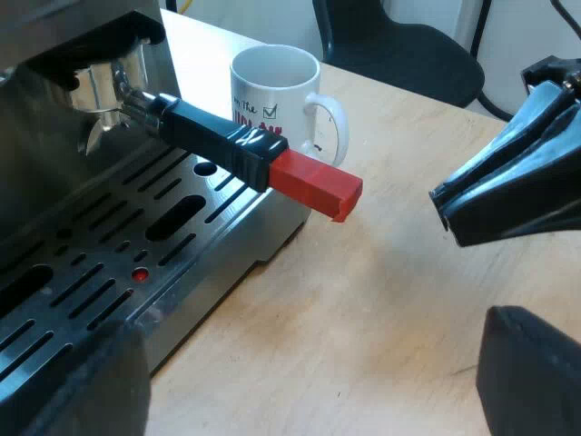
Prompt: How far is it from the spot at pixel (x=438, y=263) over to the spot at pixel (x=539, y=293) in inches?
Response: 3.1 in

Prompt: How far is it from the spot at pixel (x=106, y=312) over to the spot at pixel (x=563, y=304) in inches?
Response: 13.2 in

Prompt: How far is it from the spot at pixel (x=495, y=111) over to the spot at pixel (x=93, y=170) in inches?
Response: 49.0 in

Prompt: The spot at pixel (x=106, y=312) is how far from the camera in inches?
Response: I'd estimate 13.4 in.

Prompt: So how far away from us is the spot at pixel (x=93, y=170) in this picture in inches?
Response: About 16.4 in from the camera.

